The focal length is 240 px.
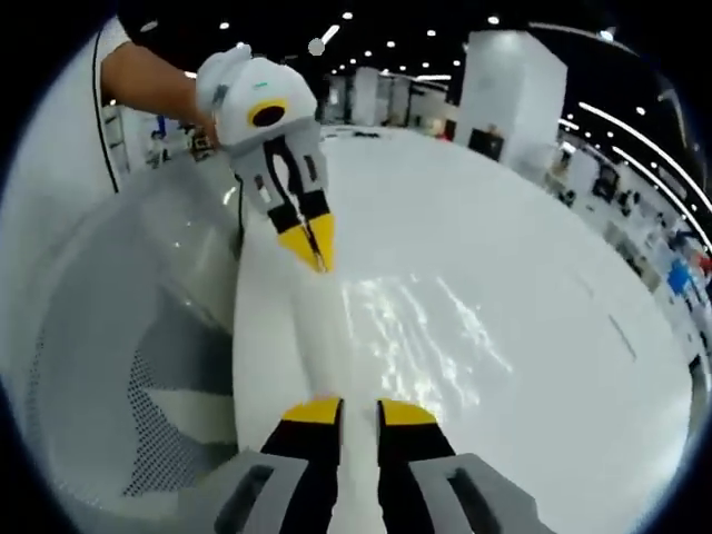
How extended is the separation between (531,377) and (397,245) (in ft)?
0.804

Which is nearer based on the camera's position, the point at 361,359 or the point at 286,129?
the point at 286,129

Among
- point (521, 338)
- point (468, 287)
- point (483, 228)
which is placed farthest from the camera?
point (483, 228)

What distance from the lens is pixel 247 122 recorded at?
0.118 m

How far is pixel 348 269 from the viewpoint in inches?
11.18

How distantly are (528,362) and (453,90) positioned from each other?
3435 mm

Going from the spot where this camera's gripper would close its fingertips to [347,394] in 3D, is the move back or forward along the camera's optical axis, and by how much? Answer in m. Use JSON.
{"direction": "forward", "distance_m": 0.047}

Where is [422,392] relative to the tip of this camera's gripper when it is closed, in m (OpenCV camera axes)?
(0.043, 0.036, 0.050)

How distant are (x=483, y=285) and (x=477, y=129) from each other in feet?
9.172

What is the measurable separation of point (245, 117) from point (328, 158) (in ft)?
2.033

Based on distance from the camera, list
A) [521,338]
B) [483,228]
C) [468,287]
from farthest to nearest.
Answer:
[483,228], [468,287], [521,338]

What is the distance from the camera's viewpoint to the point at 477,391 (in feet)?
0.579

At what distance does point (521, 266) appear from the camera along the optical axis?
0.319 meters

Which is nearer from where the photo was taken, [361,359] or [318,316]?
[361,359]

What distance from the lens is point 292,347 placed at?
20.2 cm

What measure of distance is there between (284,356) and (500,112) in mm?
2918

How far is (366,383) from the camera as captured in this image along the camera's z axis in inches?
7.21

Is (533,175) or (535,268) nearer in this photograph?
(535,268)

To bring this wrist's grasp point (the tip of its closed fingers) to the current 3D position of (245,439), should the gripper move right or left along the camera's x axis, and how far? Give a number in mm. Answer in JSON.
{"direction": "left", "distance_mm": 97}

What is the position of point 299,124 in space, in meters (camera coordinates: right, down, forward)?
(-0.045, -0.125, 0.151)

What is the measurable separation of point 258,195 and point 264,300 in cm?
11.5

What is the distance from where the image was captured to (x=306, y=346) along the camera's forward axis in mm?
204

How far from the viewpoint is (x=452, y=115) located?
7.556 feet

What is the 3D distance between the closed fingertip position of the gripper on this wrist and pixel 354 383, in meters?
0.063

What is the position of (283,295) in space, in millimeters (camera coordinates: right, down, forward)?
(-80, 14, 248)

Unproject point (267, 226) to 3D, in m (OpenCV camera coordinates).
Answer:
(-0.142, -0.090, 0.348)

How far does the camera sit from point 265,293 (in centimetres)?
24.8
